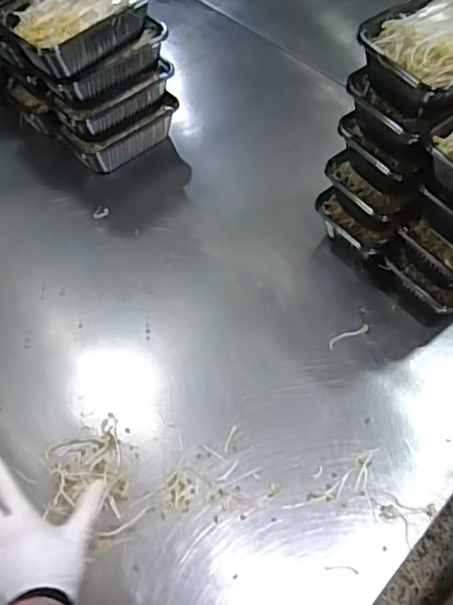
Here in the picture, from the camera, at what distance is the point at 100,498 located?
0.63 metres

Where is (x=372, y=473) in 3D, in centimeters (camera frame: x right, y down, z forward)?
(16.7, 19.3, 64.2)

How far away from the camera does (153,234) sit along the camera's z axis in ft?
2.73

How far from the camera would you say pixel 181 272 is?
0.79 m

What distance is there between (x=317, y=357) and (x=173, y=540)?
0.886ft

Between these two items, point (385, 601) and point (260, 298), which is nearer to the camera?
point (260, 298)

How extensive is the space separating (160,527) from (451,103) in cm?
53.7

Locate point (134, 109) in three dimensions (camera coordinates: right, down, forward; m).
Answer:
(-0.133, -0.283, 0.838)

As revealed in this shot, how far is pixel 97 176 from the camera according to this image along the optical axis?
90.2cm

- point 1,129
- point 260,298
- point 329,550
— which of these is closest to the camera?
point 329,550

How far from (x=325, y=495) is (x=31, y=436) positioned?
0.34 metres

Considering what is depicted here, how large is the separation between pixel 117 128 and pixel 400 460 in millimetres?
601

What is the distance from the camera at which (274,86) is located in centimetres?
102.0

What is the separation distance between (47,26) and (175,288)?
1.175ft

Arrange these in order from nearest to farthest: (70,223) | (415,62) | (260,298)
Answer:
(415,62), (260,298), (70,223)

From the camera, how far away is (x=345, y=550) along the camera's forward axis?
0.60 meters

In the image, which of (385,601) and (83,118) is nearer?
(83,118)

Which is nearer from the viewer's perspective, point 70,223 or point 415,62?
point 415,62

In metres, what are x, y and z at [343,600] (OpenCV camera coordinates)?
(0.122, 0.305, 0.586)

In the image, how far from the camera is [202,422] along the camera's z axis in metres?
0.68

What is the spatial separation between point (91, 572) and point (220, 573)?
0.434 ft

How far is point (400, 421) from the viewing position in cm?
67.3

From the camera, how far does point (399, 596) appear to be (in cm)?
129.1
